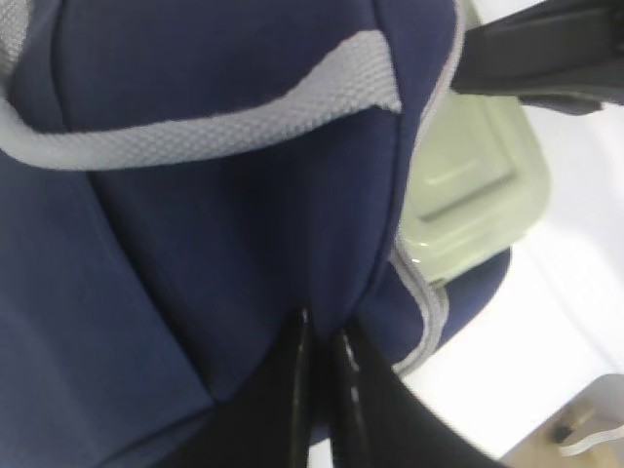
Tell me how far into the scene the spot at pixel (x=519, y=410) sits, measured from the camera. [millimetres] Number only. 401
Tell me how far into the scene the spot at pixel (x=296, y=354) sits, measured from the camera. [millimetres] Number only. 93
Tell me how far into the scene the spot at pixel (x=502, y=337) sits, measured from the camera. [millimetres] Number only. 412
Tell me how far into the scene the spot at pixel (x=607, y=216) sits, measured from the camera. [millimetres] Number only. 484
Tell me how far into the scene the spot at pixel (x=459, y=371) sits, measured from the camera. [millimetres] Number only. 392
Tell me how far into the scene the spot at pixel (x=496, y=401) sits, measured from the camera. [millimetres] Number only. 396
What distance separates the spot at pixel (x=255, y=424) from the camera, in millimetres? Number only. 71
